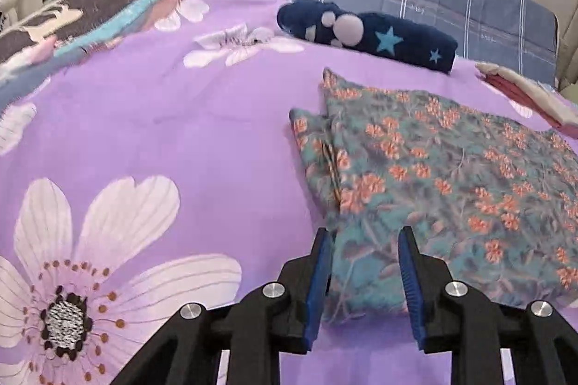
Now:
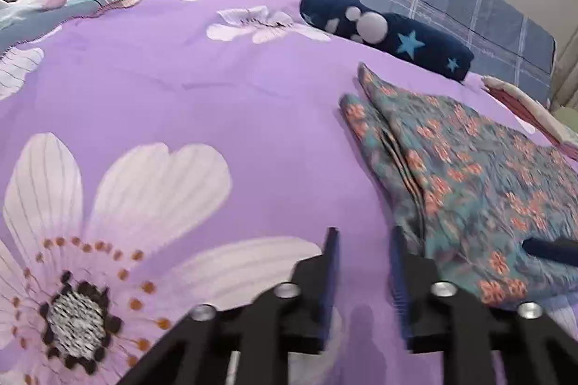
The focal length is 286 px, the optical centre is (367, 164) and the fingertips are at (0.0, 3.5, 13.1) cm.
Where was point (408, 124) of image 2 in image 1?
[353, 125]
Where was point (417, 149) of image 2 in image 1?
[351, 148]
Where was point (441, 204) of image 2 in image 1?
[367, 203]
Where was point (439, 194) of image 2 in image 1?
[369, 192]
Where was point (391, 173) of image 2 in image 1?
[322, 185]
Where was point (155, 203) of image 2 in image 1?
[122, 229]
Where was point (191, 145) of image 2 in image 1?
[151, 178]
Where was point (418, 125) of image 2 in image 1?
[370, 124]
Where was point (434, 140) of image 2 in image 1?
[382, 138]
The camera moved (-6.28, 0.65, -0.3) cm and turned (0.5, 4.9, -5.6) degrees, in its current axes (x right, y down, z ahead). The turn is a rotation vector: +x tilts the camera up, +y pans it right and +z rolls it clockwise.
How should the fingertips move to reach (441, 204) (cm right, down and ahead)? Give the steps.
Same point in image 1: (367, 203)
Lens distortion: small
Without the rotation = (367, 203) rotated by (-0.5, -4.9, 5.6) degrees = (339, 204)
Disparity in x = 339 - 441 = -102 px
Pixels from centre = 339 - 367 = -28 px
Depth = (focal length * move right - pixels from centre * move ahead) / disparity = (286 * (-6.28) - (-28) * (-0.3)) / (-102) = (-1796.08 - 8.4) / (-102) = -1804.48 / (-102) = 17.7 cm
Right of the camera ~ 4.8 cm
Down from the camera ~ 2.6 cm
Offset = (right, down, depth) - fingertips = (4.8, 2.6, 17.7) - (0.0, 3.5, 13.1) = (4.8, -0.9, 4.6) cm
Would the fingertips close on that exact spot? no
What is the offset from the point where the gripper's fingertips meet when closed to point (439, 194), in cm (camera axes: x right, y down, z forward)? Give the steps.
Same point in image 1: (369, 192)
Lens distortion: small
Without the rotation = (369, 192) rotated by (-0.5, -4.9, 5.6) degrees = (342, 193)
Disparity in x = 342 - 439 = -97 px
Pixels from centre = 342 - 367 = -25 px
Depth = (focal length * move right - pixels from centre * move ahead) / disparity = (286 * (-6.28) - (-25) * (-0.3)) / (-97) = (-1796.08 - 7.5) / (-97) = -1803.58 / (-97) = 18.6 cm
Right of the camera ~ 4.9 cm
Down from the camera ~ 2.0 cm
Offset = (right, down, depth) - fingertips = (4.9, 2.0, 18.6) - (0.0, 3.5, 13.1) = (4.9, -1.5, 5.5) cm
Would the fingertips close on that exact spot? no
